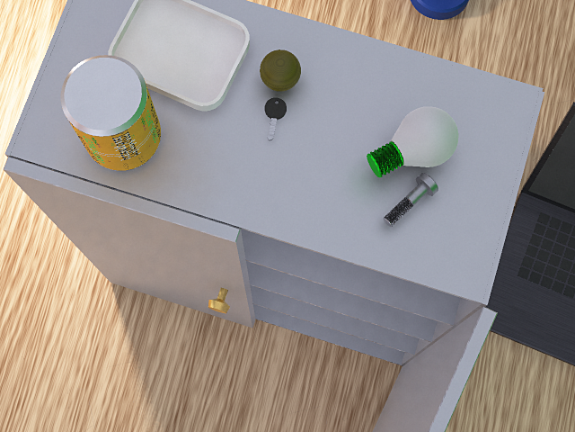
Prompt: What's the depth to the bulb at (418, 142)?
[1] 41.3 centimetres [2] 88.4 centimetres
Response: [2]

Prompt: What's the depth to the ball at (280, 70)?
[1] 91.2 centimetres [2] 154.4 centimetres
Response: [1]

Prompt: What's the depth to the key at (274, 113)?
[1] 93.8 centimetres [2] 45.0 centimetres
Response: [1]

